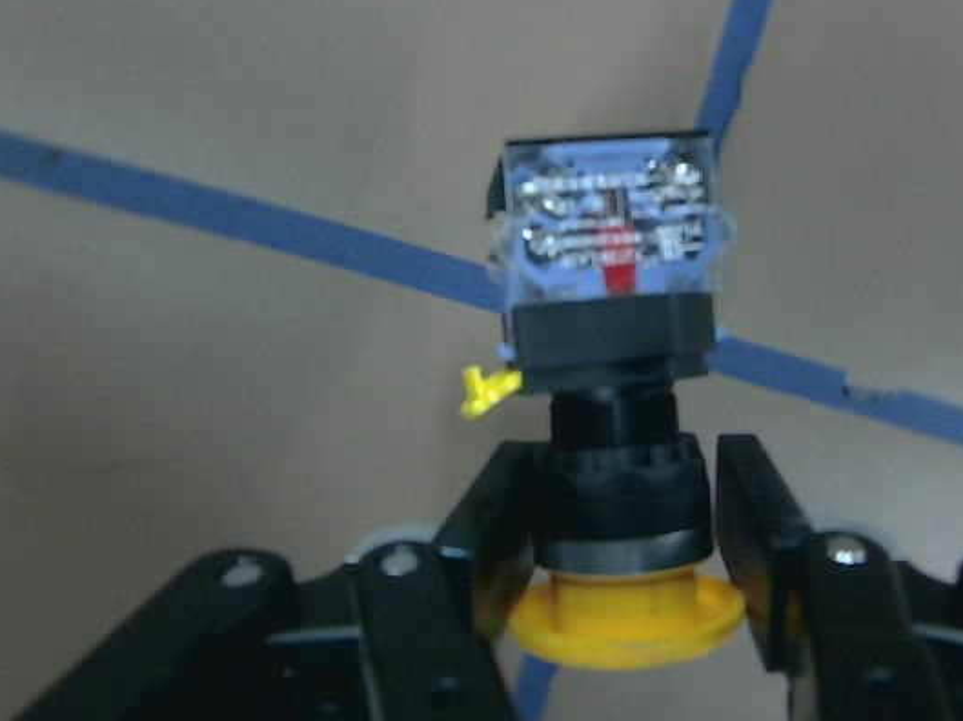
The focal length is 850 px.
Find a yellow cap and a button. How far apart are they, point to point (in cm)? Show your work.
Yellow cap: pixel (628, 618), depth ≈ 13.0 cm
Button: pixel (607, 324), depth ≈ 12.9 cm
Difference in the image plane ≈ 4.5 cm
Depth difference = 13.0 - 12.9 = 0.1 cm
Total distance = sqrt(difference in the image plane^2 + depth difference^2) = sqrt(4.5^2 + 0.1^2) = 4.5 cm
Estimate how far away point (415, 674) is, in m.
0.08
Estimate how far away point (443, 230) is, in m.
0.20
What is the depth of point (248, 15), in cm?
18.5
